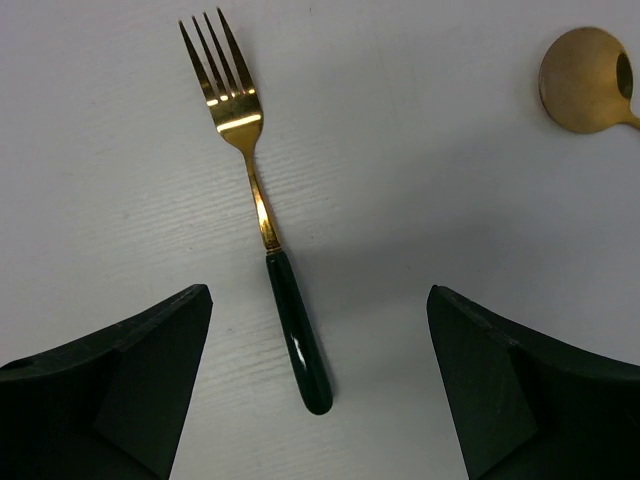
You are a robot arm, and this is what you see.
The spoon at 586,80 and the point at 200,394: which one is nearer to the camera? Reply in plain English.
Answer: Checking the spoon at 586,80 against the point at 200,394, the one with less depth is the spoon at 586,80.
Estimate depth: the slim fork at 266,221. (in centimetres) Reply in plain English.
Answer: The depth of the slim fork at 266,221 is 19 cm.
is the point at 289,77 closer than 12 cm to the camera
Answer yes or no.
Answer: No
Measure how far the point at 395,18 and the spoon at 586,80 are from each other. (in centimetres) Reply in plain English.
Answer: The spoon at 586,80 lies at a distance from the point at 395,18 of about 9 cm.
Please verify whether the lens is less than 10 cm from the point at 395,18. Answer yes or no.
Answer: No
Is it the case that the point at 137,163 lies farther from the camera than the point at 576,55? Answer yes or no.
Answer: Yes
